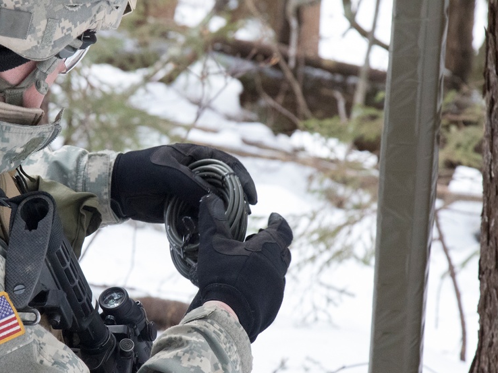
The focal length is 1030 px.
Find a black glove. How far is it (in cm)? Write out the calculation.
Position in the image: (241, 267)
Edge pixels: (212, 194), (267, 326)
Size in the image = sqrt((267 - 212)^2 + (326 - 194)^2) = 143 px
True size: about 18.3 cm
Depth = focal length * true size / size in the image = 1030 * 18.3 / 143 = 131.8 cm
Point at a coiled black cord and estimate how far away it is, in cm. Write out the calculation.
Position in the image: (188, 217)
Edge pixels: (173, 264), (231, 168)
Size in the image = sqrt((231 - 173)^2 + (264 - 168)^2) = 112 px
True size: about 16.0 cm
Depth = focal length * true size / size in the image = 1030 * 16.0 / 112 = 147.1 cm
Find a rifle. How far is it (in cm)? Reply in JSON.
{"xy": [71, 297], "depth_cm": 129.9}
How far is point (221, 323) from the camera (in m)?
1.242
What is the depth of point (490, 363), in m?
1.473
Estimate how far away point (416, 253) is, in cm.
138.6
